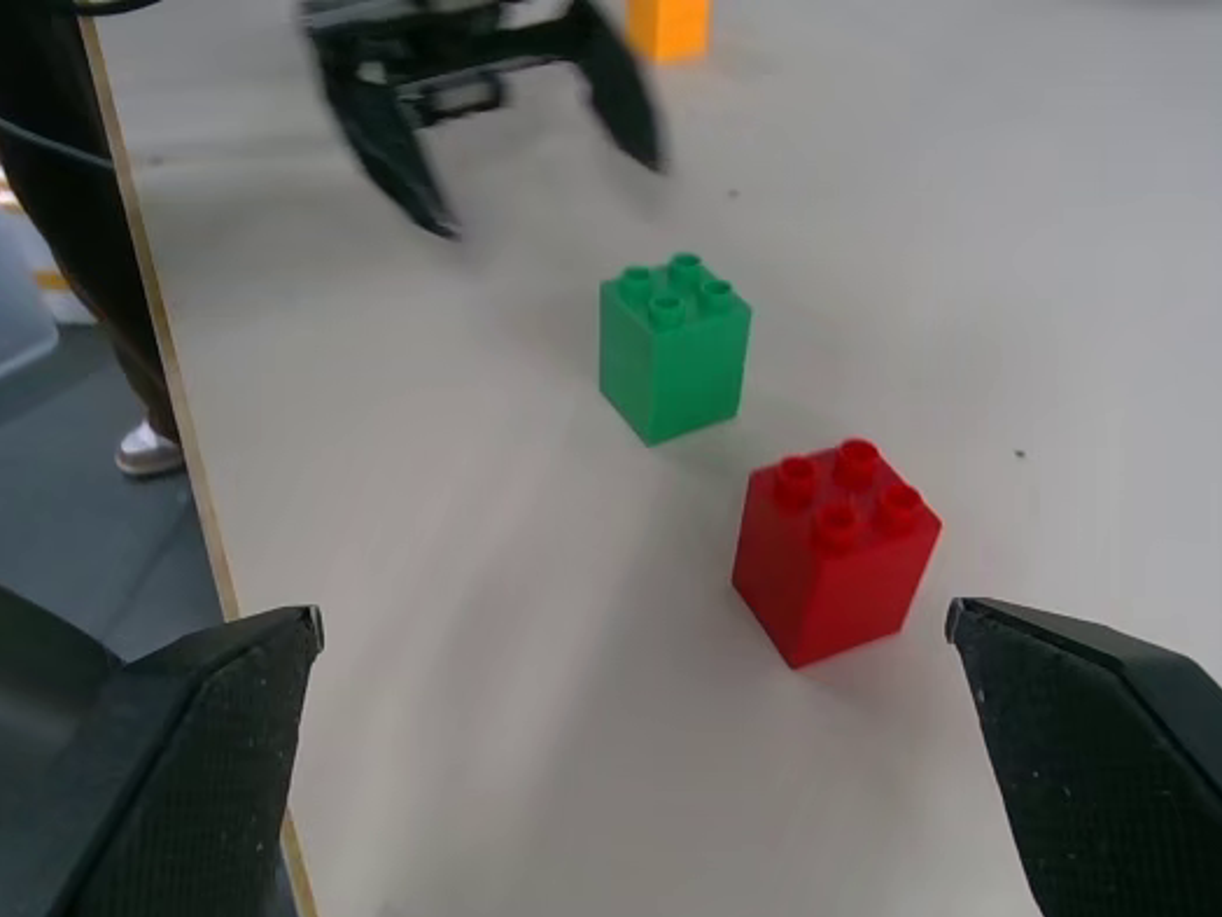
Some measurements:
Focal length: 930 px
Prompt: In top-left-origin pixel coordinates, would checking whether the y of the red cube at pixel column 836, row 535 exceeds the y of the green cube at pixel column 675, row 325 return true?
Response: yes

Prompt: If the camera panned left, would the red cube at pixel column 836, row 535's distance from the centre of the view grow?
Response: yes

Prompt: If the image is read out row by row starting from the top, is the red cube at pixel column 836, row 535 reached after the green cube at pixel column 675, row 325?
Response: yes

